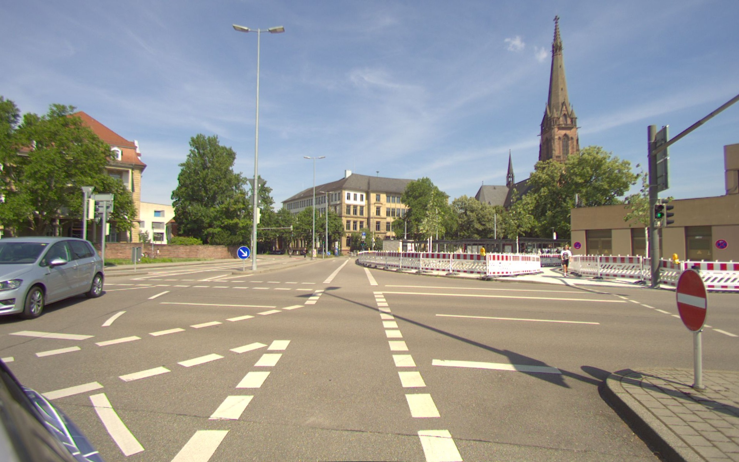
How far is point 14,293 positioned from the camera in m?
7.33

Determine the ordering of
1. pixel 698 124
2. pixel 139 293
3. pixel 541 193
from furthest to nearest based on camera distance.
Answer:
1. pixel 541 193
2. pixel 698 124
3. pixel 139 293

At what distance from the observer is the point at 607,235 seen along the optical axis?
2827 cm

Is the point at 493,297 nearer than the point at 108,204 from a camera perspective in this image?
Yes

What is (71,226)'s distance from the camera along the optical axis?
59469 millimetres

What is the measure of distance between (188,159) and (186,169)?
5679 mm

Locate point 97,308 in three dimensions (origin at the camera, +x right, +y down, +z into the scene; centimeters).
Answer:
(-585, 169, 845)

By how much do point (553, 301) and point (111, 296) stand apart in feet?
38.1

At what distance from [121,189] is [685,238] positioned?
61247 millimetres

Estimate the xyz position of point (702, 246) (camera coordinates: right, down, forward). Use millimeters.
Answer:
(20985, 990, 23804)

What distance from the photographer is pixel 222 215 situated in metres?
67.7

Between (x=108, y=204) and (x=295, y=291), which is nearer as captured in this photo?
(x=295, y=291)

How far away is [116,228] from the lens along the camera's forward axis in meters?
63.0

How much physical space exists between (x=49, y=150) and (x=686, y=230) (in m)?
71.0

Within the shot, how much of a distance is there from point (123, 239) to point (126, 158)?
43.4 ft

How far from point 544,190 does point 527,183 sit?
145 inches

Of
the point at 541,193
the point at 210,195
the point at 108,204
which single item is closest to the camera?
the point at 108,204

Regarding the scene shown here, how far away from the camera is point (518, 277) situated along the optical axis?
1872 centimetres

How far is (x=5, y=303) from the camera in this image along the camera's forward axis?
7.21 metres

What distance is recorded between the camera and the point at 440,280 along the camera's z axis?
16774 millimetres

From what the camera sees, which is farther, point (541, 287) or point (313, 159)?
point (313, 159)

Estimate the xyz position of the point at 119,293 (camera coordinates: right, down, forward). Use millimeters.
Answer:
(-6867, 1758, 10789)

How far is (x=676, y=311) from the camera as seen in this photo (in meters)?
8.42
